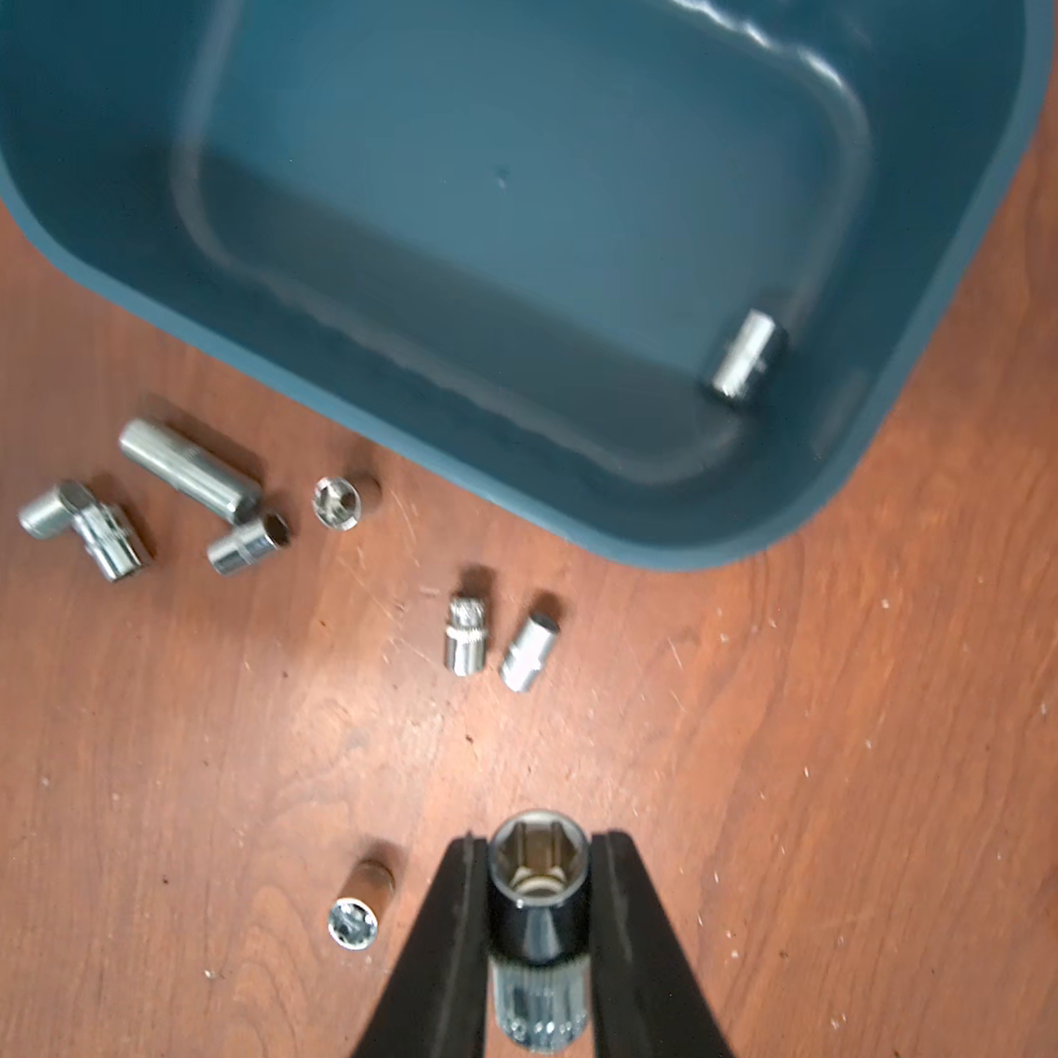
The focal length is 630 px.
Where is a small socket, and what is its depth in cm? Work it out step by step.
Location: (532, 642)
Edges: (510, 688), (547, 615)
Size in pixels = sqrt((547 - 510)**2 + (688 - 615)**2) = 82 px
True size ~ 2.8 cm
Depth = focal length * true size / size in pixels = 630 * 2.8 / 82 = 21.5 cm
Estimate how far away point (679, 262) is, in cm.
20.7
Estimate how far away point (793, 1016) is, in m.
0.244
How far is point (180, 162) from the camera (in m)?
0.220
